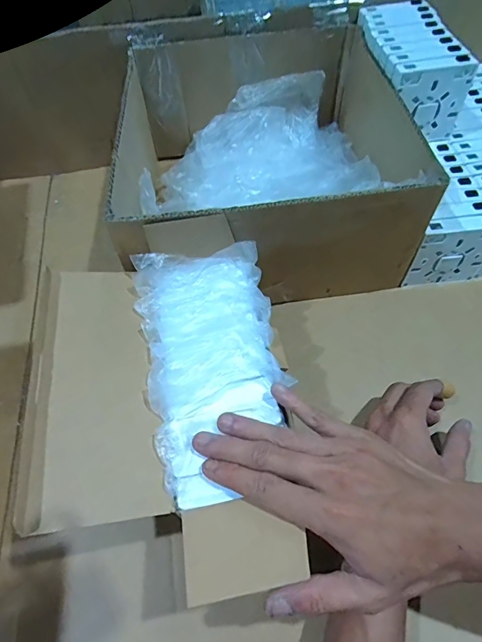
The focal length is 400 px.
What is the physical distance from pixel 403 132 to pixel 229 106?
0.27 meters

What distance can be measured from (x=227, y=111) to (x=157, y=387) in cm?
44.9

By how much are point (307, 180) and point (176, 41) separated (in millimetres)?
239

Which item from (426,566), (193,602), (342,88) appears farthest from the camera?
(342,88)

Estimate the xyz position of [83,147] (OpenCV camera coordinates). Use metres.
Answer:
(-0.236, -0.261, 0.598)

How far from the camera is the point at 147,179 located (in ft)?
1.55

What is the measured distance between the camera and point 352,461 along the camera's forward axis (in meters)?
0.25

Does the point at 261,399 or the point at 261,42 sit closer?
the point at 261,399

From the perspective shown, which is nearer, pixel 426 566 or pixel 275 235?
pixel 426 566

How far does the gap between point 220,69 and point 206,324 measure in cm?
39.6

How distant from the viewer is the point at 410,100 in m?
0.44

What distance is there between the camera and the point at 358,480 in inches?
9.51

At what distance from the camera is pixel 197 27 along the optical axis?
495 millimetres

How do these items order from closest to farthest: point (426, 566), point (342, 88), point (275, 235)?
point (426, 566)
point (275, 235)
point (342, 88)

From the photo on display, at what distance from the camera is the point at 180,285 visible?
351 mm

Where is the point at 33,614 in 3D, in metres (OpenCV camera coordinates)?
(-0.161, 0.228, 0.309)

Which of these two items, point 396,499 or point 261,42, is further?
point 261,42

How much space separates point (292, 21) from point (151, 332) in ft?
1.48

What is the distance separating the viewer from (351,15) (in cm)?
51.5

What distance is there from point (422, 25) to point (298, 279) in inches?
13.27

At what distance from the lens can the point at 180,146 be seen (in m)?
0.62

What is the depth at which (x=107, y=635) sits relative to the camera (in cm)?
29.9

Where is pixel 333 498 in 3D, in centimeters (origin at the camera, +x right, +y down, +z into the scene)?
(5.4, 10.5, 23.5)
